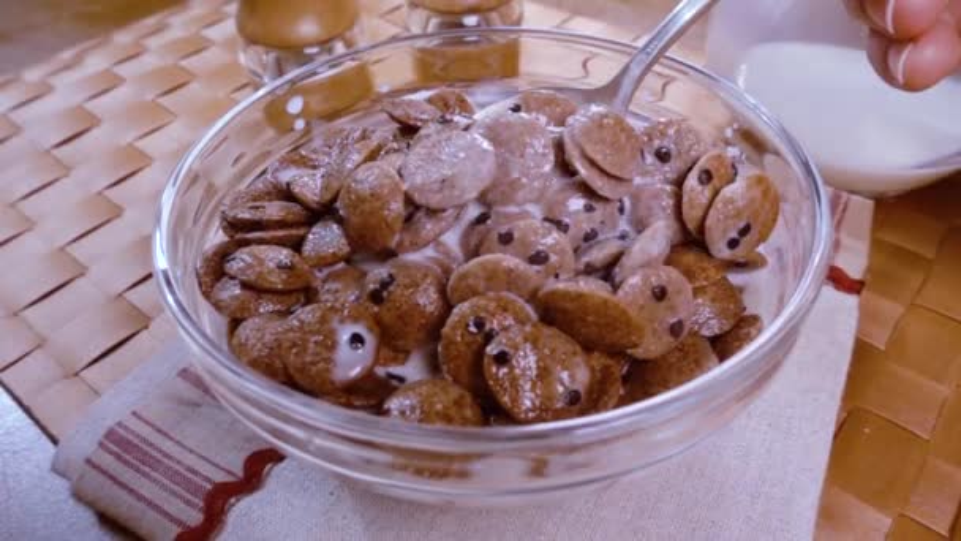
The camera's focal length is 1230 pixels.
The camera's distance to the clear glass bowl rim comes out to 23.1 centimeters.
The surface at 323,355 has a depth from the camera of 25.8 centimeters.
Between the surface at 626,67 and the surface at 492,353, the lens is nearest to the surface at 492,353.
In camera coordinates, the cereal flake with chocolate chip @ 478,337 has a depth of 25.8 centimeters.
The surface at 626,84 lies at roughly 34.7 centimeters from the camera.
